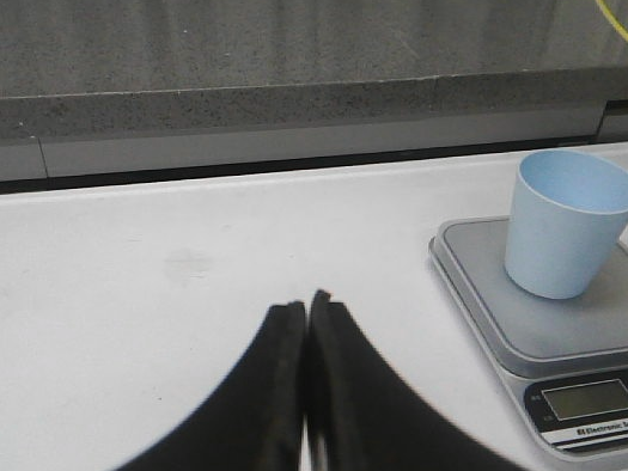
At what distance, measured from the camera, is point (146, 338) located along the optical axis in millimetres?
412

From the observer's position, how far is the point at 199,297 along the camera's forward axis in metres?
0.447

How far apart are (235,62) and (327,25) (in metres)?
0.148

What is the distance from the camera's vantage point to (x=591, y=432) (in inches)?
13.77

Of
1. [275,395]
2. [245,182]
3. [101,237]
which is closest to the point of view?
[275,395]

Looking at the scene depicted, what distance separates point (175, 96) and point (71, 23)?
8.21 inches

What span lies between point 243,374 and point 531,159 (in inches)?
14.21

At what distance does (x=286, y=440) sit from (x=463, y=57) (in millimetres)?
588

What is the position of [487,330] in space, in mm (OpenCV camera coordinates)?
(115, 63, 398)

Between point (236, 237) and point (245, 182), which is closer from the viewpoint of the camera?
point (236, 237)

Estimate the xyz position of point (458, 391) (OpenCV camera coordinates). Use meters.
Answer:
(0.093, 0.100, 0.389)

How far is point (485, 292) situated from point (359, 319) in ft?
0.298

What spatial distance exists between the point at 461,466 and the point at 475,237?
416 mm

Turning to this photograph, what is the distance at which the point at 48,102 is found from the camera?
1.614ft

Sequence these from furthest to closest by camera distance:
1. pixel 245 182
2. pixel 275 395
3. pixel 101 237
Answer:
pixel 245 182
pixel 101 237
pixel 275 395

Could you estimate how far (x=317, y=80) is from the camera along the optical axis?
53.4cm

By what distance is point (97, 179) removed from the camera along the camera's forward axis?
1.840ft

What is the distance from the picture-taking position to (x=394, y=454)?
2.52 inches

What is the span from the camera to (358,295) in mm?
455

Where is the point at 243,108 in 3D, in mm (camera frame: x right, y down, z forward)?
(-65, -117, 534)

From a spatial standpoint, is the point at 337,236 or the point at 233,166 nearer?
the point at 337,236

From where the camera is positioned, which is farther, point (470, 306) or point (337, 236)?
point (337, 236)

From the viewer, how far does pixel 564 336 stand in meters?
0.385
